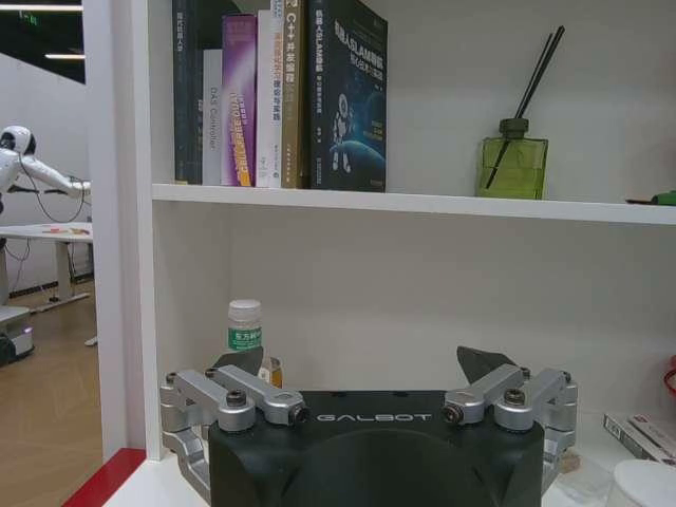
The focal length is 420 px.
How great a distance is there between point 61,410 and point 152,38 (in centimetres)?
210.4

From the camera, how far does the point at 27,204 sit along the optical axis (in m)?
3.64

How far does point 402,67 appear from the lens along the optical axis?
2.008ft

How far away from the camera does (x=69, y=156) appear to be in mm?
4203

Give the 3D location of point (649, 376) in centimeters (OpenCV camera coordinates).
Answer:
(48.0, 18.2, 64.5)

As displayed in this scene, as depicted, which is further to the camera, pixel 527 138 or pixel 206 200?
pixel 527 138

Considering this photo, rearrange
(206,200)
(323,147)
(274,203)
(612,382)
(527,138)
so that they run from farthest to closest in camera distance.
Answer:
(612,382) > (527,138) > (323,147) > (274,203) > (206,200)

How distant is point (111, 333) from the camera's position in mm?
741

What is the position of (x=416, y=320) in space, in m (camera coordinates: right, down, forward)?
(0.122, 0.098, 0.673)

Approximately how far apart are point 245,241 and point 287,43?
0.33 meters

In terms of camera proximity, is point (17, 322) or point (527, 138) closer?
point (527, 138)

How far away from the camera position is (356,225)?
661 millimetres

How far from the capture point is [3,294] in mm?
2910

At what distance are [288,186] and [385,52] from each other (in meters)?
0.28

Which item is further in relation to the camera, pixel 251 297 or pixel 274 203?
pixel 251 297

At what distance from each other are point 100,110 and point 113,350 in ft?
1.36

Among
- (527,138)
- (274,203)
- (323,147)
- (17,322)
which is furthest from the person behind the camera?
(17,322)

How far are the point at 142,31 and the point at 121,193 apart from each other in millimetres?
350

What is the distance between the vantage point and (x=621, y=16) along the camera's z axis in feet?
1.88

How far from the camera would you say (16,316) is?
240.9 centimetres

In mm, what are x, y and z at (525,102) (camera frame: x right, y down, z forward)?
(260, -222, 584)

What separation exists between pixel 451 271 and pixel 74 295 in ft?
13.76

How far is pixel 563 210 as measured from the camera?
37.8 cm
